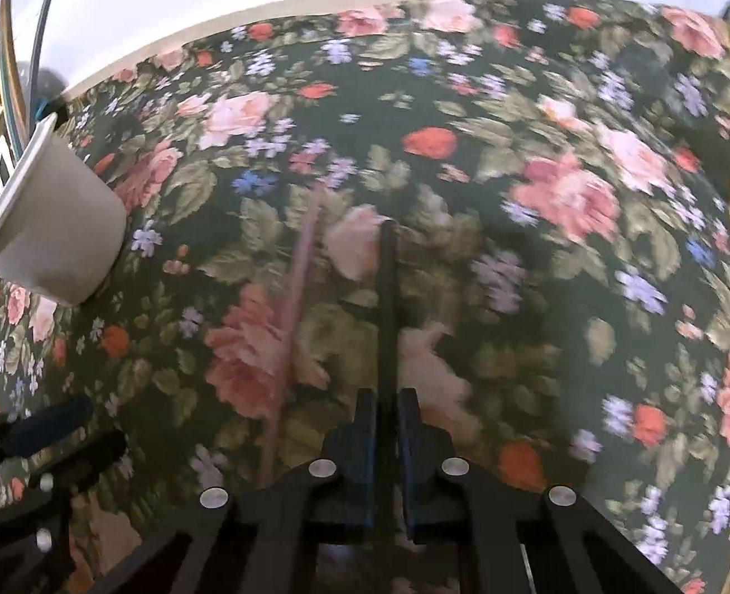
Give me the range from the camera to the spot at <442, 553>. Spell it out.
ten centimetres
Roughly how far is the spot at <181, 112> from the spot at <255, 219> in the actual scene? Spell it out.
fifteen centimetres
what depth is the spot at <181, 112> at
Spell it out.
twenty-two centimetres
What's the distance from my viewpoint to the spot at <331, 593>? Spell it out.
ten centimetres
